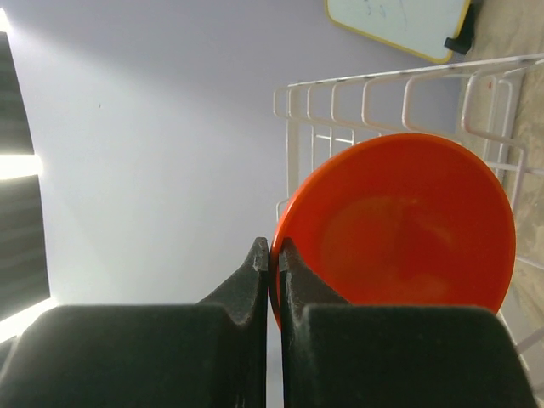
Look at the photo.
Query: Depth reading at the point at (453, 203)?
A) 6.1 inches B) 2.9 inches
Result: A
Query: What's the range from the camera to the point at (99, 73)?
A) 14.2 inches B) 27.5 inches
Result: B
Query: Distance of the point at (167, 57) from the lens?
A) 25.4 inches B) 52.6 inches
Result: A
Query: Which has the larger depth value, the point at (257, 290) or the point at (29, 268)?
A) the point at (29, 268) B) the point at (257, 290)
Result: A
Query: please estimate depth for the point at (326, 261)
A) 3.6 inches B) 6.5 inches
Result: B
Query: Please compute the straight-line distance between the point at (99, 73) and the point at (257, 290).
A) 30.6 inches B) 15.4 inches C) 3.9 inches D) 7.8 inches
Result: A
